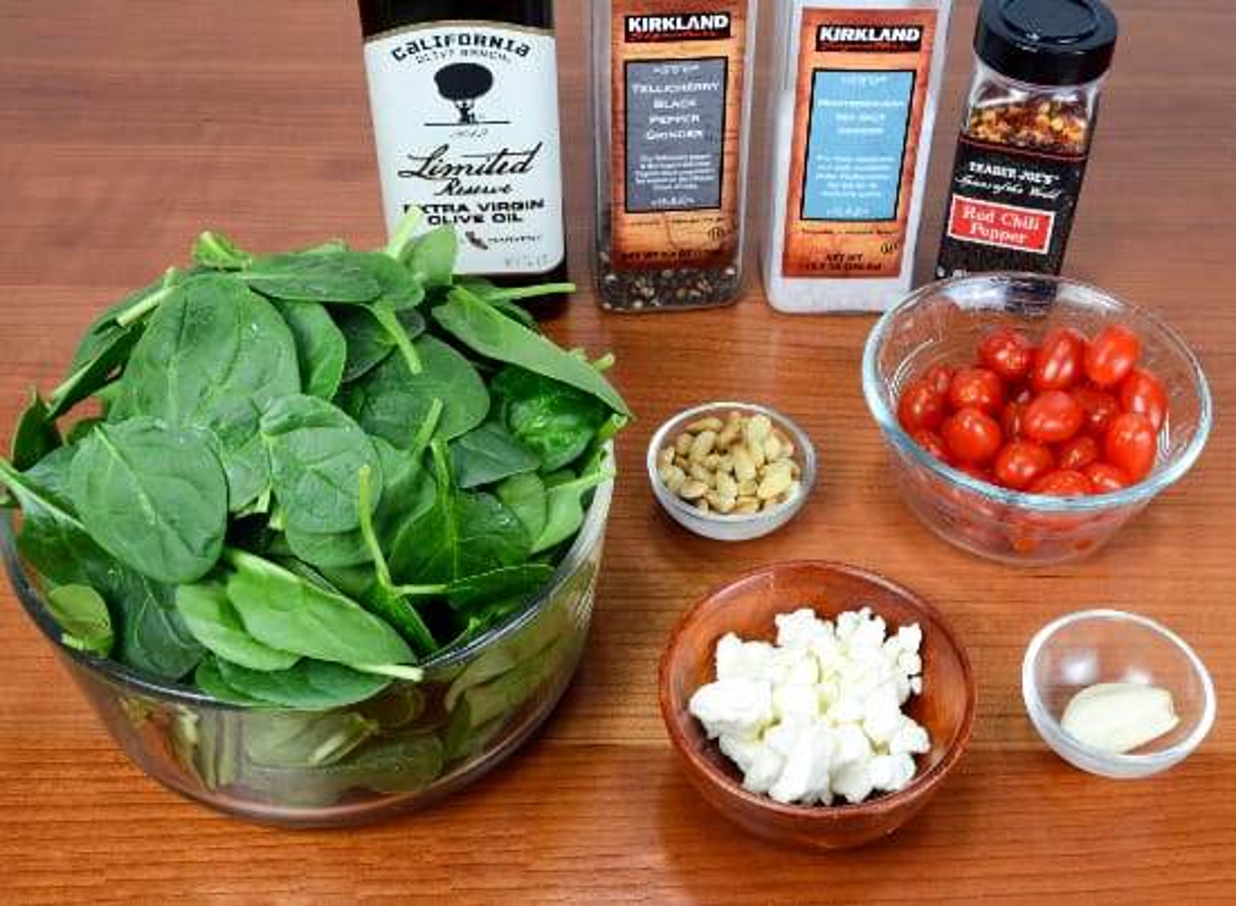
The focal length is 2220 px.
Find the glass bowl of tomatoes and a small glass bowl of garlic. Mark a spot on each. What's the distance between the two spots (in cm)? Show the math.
Glass bowl of tomatoes: pixel (1034, 410), depth ≈ 80.3 cm
Small glass bowl of garlic: pixel (1118, 693), depth ≈ 74.1 cm
Gap across the image ≈ 9.7 cm
Depth gap = 80.3 − 74.1 = 6.2 cm
Distance = √(gap across the image² + depth gap²) = √(9.7² + 6.2²) = 11.5 cm
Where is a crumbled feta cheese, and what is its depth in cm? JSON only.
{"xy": [819, 707], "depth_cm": 71.3}
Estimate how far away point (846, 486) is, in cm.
83.7
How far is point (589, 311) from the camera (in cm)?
91.5
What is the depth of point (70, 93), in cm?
103.4
